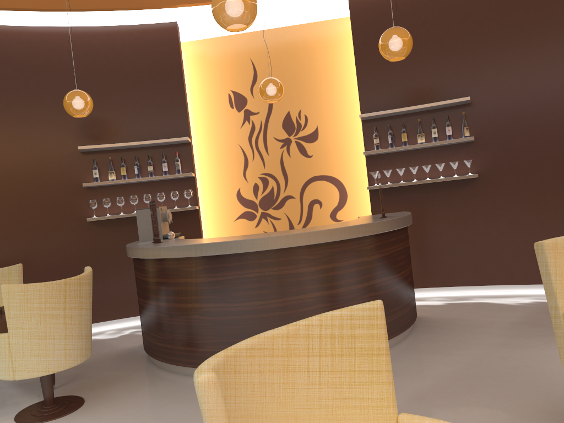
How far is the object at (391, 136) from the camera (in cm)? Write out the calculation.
Endpoints: (389, 124), (392, 148)
Actual size ≈ 28.6 cm
Apparent size = √((392 − 389)² + (148 − 124)²) = 24 px
Focal length ≈ 490 px
Distance from the camera = focal length × actual size ÷ apparent size = 490 × 28.6 ÷ 24 = 583.9 cm
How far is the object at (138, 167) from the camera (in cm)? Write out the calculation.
Endpoints: (135, 155), (138, 178)
Actual size ≈ 28.7 cm
Apparent size = √((138 − 135)² + (178 − 155)²) = 23 px
Distance from the camera = focal length × actual size ÷ apparent size = 490 × 28.7 ÷ 23 = 611.4 cm
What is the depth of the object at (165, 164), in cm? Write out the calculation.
Endpoints: (163, 153), (165, 175)
Actual size ≈ 28.4 cm
Apparent size = √((165 − 163)² + (175 − 153)²) = 22 px
Distance from the camera = focal length × actual size ÷ apparent size = 490 × 28.4 ÷ 22 = 632.5 cm
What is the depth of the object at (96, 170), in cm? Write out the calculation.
Endpoints: (93, 159), (97, 182)
Actual size ≈ 28.9 cm
Apparent size = √((97 − 93)² + (182 − 159)²) = 23 px
Distance from the camera = focal length × actual size ÷ apparent size = 490 × 28.9 ÷ 23 = 615.7 cm
